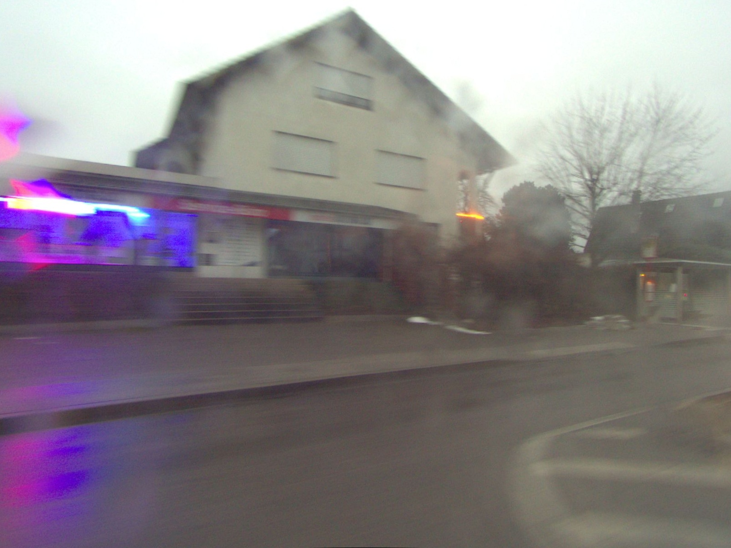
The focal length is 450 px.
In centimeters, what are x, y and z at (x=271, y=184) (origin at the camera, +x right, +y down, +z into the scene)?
(-335, -307, 1609)

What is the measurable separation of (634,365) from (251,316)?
9.66 meters

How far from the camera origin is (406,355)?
896 cm

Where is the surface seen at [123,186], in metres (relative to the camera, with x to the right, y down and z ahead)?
(-6.68, -2.33, 12.48)

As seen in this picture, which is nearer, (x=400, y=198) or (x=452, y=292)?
(x=452, y=292)

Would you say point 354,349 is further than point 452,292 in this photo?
No

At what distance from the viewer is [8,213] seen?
40.8ft

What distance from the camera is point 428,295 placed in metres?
16.1

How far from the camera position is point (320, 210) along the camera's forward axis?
51.2ft

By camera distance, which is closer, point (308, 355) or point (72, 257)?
point (308, 355)

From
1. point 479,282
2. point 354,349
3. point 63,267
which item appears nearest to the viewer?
point 354,349

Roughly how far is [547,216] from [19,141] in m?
22.9

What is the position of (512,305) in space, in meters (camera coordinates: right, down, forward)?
(5.80, 1.21, 17.69)

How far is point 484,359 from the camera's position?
29.7 ft

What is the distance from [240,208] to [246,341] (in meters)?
5.46

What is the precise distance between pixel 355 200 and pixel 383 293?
157 inches

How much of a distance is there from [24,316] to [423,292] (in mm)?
11603

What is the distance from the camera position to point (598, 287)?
20.8 metres

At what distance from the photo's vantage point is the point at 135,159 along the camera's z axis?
45.6ft

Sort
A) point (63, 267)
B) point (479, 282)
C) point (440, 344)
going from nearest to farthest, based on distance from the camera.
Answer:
point (440, 344), point (63, 267), point (479, 282)

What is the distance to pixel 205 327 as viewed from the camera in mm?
11716

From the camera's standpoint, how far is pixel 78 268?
39.3 ft

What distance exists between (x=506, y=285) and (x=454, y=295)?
120 inches
